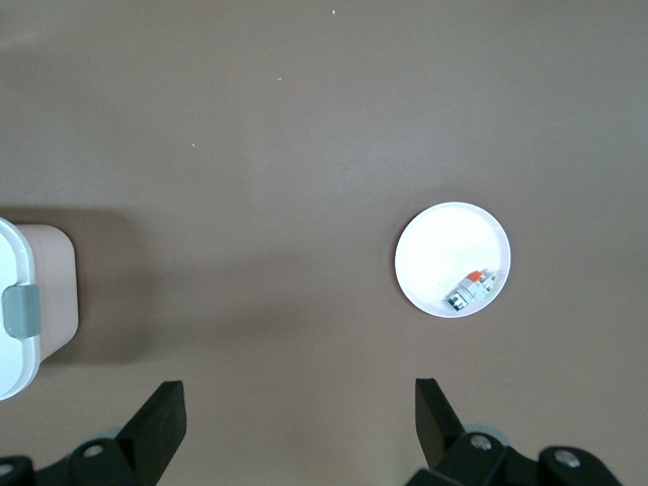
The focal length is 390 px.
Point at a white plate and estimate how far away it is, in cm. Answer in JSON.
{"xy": [453, 240], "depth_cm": 62.9}
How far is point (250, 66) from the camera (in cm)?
59.4
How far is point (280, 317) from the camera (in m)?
0.64
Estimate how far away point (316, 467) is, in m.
0.67
